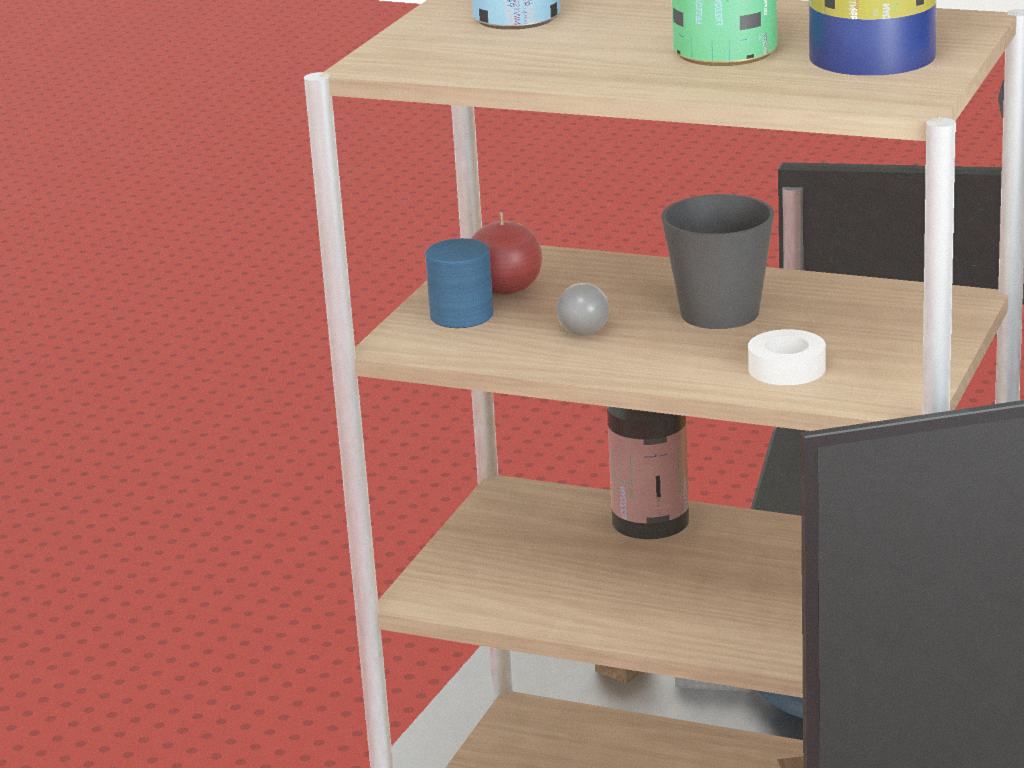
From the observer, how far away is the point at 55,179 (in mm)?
6039

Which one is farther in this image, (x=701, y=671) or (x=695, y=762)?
(x=695, y=762)

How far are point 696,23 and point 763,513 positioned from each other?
1.643 ft

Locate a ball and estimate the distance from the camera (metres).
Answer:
(582,309), 1.848 metres

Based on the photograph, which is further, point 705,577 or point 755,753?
point 755,753

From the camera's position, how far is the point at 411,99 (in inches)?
68.76

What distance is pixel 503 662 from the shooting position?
87.84 inches

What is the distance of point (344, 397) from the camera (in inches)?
73.41

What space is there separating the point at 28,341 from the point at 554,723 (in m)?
3.150

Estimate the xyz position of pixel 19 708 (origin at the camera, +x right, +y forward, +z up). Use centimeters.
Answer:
(-76.4, 384.4, -50.3)

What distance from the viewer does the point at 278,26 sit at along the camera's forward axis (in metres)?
7.111

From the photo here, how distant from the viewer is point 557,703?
222.7 centimetres

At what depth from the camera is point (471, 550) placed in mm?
2036

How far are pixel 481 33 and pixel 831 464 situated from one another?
0.452 meters

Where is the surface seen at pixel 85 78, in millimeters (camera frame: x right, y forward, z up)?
(-1164, 6766, 834)

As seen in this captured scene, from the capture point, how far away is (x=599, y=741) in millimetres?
2168

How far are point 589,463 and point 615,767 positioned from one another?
2371mm

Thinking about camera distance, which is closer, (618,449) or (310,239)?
(618,449)
